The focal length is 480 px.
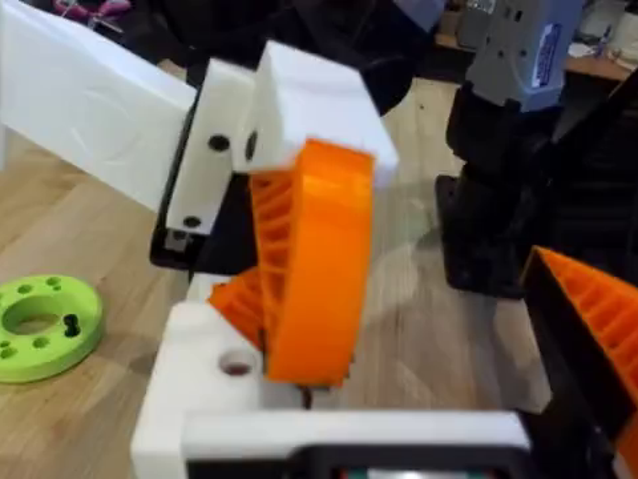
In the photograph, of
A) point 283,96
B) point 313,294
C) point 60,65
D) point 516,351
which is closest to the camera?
point 313,294

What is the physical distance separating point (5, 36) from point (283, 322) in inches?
7.01

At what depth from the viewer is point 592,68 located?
1628 millimetres

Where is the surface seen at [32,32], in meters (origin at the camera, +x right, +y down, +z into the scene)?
(-0.112, -0.081, 0.186)

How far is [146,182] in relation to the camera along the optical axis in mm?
203

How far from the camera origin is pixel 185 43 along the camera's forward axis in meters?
0.24

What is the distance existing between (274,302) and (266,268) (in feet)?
0.04

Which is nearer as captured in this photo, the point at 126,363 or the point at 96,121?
the point at 96,121

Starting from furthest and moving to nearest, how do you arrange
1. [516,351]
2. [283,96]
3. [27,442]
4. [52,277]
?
[516,351]
[52,277]
[27,442]
[283,96]

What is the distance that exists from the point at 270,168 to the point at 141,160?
105 millimetres

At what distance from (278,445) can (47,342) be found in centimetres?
28.6

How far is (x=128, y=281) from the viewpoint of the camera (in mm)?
391

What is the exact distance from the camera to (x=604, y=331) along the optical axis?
0.13 metres

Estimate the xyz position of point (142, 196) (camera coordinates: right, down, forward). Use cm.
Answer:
(-7.6, -1.9, 20.7)

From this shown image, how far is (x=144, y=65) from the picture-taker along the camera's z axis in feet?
0.64

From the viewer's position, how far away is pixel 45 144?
0.21 m

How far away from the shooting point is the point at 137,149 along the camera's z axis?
0.647 ft

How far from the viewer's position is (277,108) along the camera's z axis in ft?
0.39

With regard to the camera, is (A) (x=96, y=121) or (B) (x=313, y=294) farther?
(A) (x=96, y=121)

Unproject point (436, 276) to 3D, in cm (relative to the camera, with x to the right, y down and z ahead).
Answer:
(10.8, 3.4, 45.1)

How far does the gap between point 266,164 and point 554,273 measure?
100 mm

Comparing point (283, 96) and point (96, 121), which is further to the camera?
point (96, 121)

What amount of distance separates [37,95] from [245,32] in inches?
3.96
